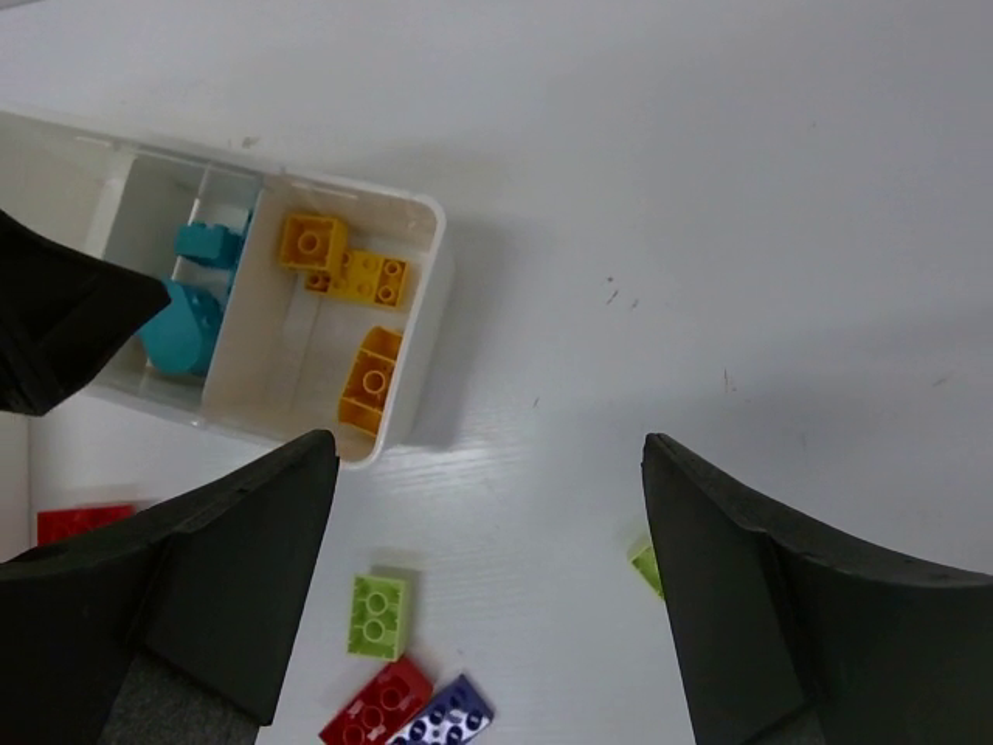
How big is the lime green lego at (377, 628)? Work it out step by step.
Real span: about 4.6 cm
Edges: (375, 657), (383, 578)
Span in the image = sqrt((383 - 375)^2 + (657 - 578)^2) = 79 px
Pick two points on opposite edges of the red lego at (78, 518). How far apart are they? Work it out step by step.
Real span: about 5.7 cm
Edges: (37, 530), (126, 504)
Span in the image = sqrt((126 - 37)^2 + (530 - 504)^2) = 93 px
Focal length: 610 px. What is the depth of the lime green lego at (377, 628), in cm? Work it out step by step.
Distance = focal length * real span / span in the image = 610 * 4.6 / 79 = 35.5 cm
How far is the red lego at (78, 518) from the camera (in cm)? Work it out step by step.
Distance = focal length * real span / span in the image = 610 * 5.7 / 93 = 37.4 cm
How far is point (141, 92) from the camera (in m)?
0.435
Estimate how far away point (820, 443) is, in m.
0.356
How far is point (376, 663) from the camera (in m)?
0.378
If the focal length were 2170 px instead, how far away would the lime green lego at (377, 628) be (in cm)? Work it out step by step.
Distance = focal length * real span / span in the image = 2170 * 4.6 / 79 = 126.4 cm
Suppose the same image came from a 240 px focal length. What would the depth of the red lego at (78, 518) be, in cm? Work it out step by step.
Distance = focal length * real span / span in the image = 240 * 5.7 / 93 = 14.7 cm
